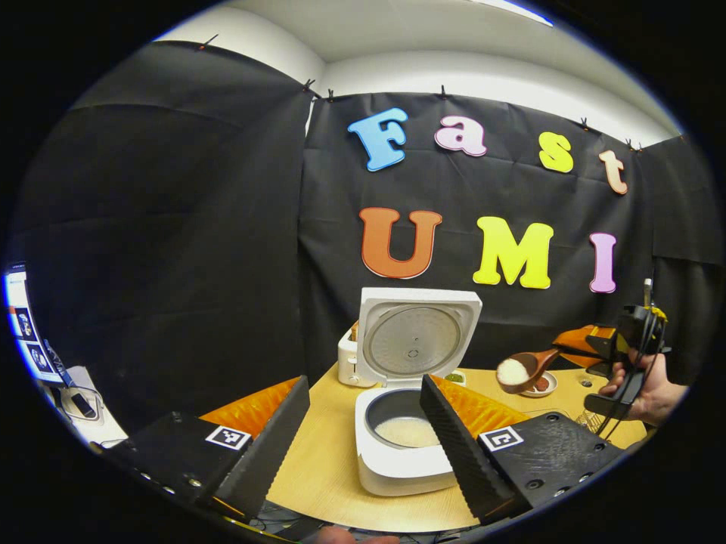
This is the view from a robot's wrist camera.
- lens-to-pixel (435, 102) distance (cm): 79.1
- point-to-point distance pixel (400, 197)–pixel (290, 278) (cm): 56.0
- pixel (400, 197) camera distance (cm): 89.4
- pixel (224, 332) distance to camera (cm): 68.3
